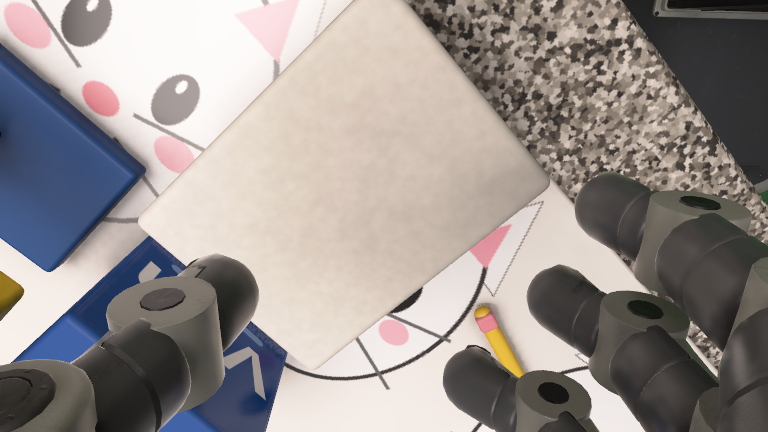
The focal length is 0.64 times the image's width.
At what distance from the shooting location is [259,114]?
0.709 ft

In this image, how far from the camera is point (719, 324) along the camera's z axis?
0.093m

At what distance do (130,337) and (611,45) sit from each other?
1.117 feet

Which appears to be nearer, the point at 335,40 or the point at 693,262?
the point at 693,262

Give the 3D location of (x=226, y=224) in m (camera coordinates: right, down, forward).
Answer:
(-0.074, 0.004, 0.235)

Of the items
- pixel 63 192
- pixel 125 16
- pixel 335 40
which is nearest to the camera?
pixel 335 40

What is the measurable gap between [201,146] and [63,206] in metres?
0.103

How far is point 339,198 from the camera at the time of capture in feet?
0.756

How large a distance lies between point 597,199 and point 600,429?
39.1cm

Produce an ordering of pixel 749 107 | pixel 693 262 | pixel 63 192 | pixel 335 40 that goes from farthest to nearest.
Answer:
1. pixel 749 107
2. pixel 63 192
3. pixel 335 40
4. pixel 693 262

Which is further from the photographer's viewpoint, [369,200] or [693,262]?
[369,200]

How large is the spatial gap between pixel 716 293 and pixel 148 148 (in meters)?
0.351

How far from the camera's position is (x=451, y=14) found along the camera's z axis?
330mm

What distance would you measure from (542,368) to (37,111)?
0.422 metres

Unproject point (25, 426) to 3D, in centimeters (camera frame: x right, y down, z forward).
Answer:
(-6.1, 3.6, 8.4)

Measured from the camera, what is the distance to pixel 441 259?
0.242 metres

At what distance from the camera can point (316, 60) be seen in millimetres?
208

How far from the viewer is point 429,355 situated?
1.373 feet

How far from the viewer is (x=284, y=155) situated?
223 mm

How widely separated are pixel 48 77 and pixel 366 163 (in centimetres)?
25.3

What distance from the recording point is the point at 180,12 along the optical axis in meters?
0.320

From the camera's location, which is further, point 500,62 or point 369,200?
point 500,62

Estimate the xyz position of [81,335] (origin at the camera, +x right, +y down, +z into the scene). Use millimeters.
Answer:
(-149, 59, 245)
